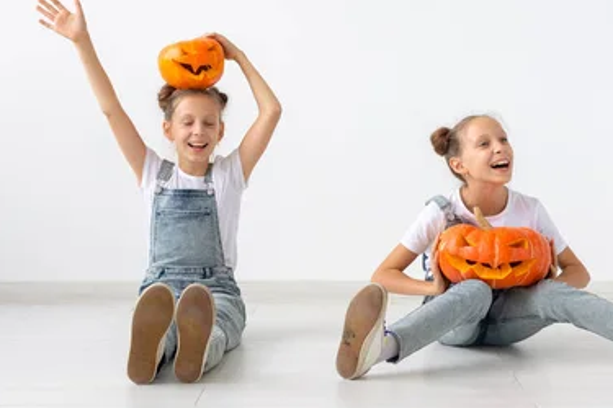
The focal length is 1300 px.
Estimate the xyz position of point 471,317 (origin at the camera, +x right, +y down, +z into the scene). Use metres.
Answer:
(0.39, 0.27, 3.03)

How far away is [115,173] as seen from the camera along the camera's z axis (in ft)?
15.3

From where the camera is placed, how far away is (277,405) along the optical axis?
254 centimetres

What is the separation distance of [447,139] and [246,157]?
0.53 m

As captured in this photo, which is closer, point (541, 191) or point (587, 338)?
point (587, 338)

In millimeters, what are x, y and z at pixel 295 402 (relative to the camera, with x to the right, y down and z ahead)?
(-22, 391, 2572)

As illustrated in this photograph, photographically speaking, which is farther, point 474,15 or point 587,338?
point 474,15

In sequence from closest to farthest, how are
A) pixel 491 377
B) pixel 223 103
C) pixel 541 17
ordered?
pixel 491 377
pixel 223 103
pixel 541 17

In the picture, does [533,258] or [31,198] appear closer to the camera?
[533,258]

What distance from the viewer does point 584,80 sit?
4.57m

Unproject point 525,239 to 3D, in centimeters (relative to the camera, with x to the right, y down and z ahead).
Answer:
(52, 8, 309)

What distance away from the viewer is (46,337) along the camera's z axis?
3.65 m

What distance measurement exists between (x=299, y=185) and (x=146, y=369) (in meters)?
1.97

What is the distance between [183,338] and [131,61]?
2066 millimetres

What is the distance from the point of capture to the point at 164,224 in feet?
10.8

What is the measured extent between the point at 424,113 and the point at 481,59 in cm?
28

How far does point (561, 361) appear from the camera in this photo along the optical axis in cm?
307

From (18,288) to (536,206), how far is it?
2.10 meters

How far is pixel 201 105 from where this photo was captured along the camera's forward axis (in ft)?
10.8

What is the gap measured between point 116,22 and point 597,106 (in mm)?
1734

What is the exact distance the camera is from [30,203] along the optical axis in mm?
4672

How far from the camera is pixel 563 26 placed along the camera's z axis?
180 inches

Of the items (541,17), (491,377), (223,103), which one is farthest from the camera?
(541,17)
